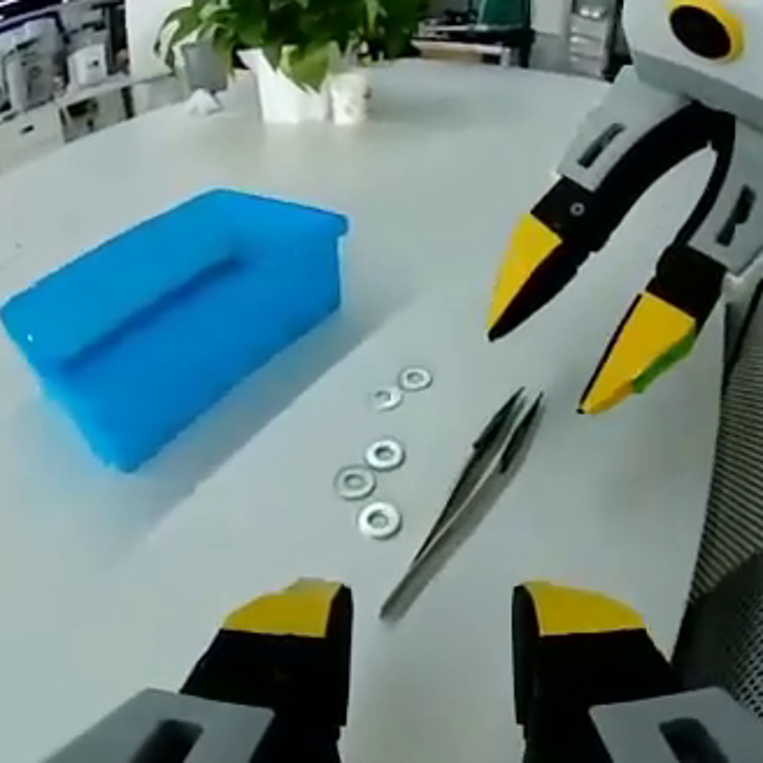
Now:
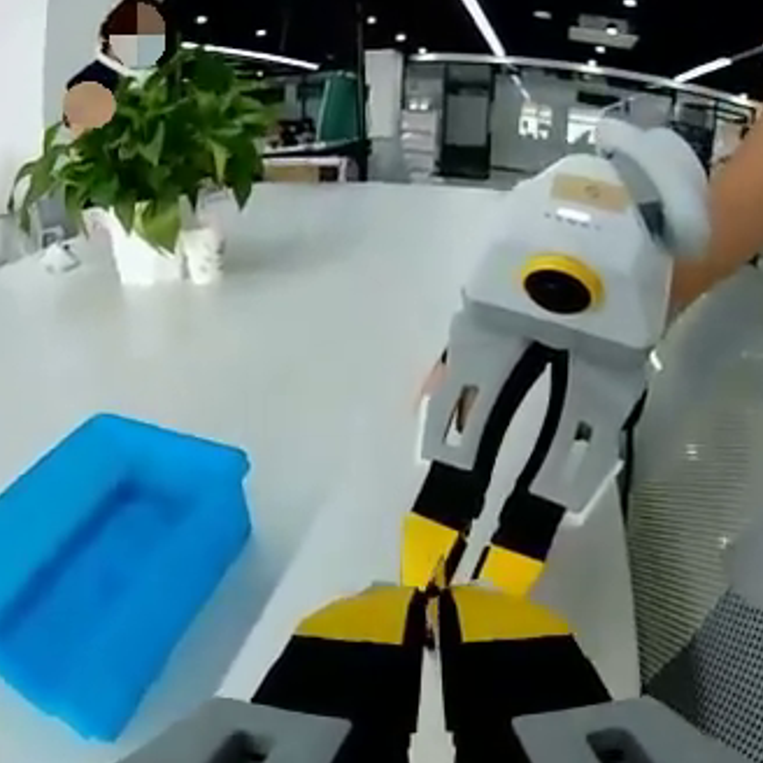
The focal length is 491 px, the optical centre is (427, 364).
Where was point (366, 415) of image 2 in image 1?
[484, 236]
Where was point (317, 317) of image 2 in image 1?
[455, 159]
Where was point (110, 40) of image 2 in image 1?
out of view
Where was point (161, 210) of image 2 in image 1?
[309, 52]
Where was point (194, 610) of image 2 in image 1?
[259, 364]
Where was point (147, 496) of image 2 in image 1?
[245, 269]
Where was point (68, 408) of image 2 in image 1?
hidden
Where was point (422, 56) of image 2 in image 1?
out of view
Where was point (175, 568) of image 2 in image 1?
[249, 308]
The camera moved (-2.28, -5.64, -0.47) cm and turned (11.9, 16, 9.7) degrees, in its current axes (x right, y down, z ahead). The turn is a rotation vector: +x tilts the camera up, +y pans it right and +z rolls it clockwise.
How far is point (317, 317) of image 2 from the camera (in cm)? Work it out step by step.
In image 1: (455, 159)
Lens distortion: too large to triangulate
Depth by eye ≈ 53.7 cm
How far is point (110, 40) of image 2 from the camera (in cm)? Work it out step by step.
In image 1: out of view, so can't triangulate
Depth by eye ≈ 106.3 cm
